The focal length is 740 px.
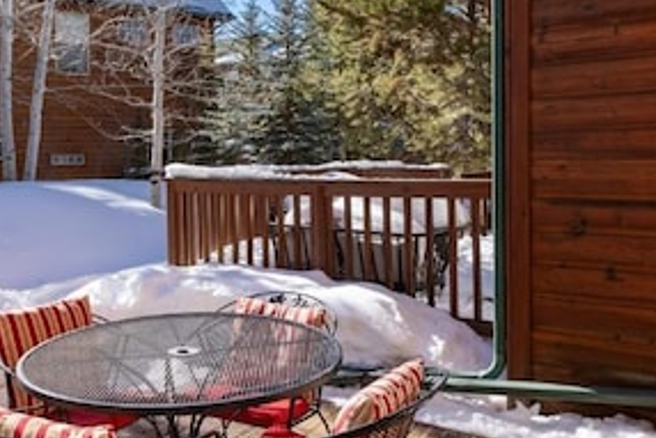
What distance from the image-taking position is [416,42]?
979 centimetres

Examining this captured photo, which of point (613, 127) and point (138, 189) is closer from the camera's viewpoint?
point (613, 127)

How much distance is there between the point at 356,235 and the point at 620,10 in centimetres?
240

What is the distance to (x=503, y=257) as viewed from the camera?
3850 millimetres

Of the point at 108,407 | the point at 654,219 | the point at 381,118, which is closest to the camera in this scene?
the point at 108,407

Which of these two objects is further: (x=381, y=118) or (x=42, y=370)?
(x=381, y=118)

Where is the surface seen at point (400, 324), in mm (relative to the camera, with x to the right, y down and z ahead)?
(393, 600, 4399)

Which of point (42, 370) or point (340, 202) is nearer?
point (42, 370)

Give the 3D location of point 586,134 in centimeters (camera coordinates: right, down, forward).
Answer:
(118, -40, 362)

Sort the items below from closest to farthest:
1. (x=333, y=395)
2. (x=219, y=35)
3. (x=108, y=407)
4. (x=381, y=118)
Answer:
(x=108, y=407)
(x=333, y=395)
(x=381, y=118)
(x=219, y=35)

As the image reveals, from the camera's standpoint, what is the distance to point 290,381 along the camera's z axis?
2380 millimetres

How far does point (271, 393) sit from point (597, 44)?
2.34 metres

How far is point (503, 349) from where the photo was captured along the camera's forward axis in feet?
12.7

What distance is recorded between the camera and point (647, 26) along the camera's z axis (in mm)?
3444

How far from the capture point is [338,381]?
4228 millimetres

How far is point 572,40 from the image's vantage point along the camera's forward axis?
11.9 ft

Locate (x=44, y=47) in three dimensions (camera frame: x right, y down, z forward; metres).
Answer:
(-4.85, -2.94, 11.97)

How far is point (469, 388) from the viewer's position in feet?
12.6

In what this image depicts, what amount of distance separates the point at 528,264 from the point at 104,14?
12.9 meters

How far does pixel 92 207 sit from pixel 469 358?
738 centimetres

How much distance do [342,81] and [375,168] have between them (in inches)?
145

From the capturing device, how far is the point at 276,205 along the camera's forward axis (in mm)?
5632

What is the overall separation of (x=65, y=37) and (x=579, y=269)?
13.5 metres
